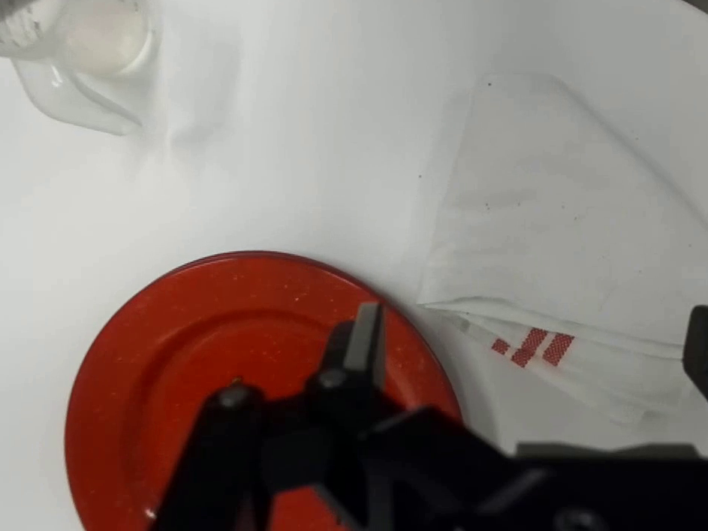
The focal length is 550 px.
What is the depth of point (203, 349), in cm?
36.6
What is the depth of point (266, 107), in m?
0.36
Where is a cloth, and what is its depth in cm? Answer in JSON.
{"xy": [579, 208], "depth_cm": 34.9}
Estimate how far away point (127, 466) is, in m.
0.37
